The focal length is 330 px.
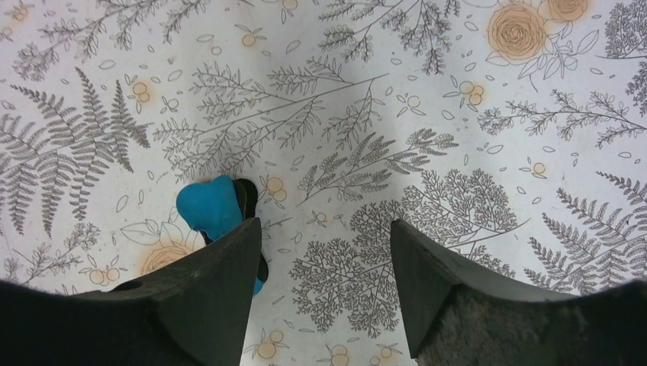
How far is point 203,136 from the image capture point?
21.4cm

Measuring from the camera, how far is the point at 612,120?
21.8cm

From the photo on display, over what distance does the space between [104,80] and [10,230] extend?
0.114 metres

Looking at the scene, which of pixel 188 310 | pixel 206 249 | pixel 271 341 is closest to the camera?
pixel 188 310

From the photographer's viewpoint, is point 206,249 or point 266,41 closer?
point 206,249

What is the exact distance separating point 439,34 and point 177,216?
0.686 ft

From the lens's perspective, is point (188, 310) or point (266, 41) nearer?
point (188, 310)

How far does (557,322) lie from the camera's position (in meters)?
0.045

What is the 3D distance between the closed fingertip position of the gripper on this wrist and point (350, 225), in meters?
0.067

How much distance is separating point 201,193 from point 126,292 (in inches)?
4.84

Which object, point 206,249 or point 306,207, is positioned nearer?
point 206,249

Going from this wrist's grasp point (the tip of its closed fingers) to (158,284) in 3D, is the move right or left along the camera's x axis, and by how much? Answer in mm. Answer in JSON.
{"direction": "left", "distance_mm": 37}

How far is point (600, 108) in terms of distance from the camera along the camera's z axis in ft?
0.716

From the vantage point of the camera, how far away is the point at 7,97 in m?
0.213

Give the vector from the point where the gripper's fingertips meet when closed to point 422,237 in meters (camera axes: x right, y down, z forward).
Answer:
(0.035, 0.001, -0.032)

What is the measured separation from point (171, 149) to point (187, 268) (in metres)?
0.148

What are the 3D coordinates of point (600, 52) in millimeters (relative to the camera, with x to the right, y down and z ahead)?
(183, -90, 219)

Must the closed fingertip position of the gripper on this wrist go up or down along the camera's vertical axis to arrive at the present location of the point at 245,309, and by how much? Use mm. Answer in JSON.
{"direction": "down", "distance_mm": 27}

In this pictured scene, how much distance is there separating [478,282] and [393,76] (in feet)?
0.556

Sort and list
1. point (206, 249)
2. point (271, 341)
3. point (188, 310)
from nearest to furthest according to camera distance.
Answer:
1. point (188, 310)
2. point (206, 249)
3. point (271, 341)

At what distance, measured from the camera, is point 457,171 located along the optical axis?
0.216 metres

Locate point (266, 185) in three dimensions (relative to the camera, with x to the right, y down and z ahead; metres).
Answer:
(-0.039, -0.001, 0.214)

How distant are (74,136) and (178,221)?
8.8 centimetres

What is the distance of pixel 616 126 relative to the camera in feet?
0.715

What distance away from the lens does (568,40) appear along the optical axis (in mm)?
219

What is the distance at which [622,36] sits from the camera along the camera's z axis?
220mm

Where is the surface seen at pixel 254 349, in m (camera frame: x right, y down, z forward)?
(-0.046, 0.104, 0.211)
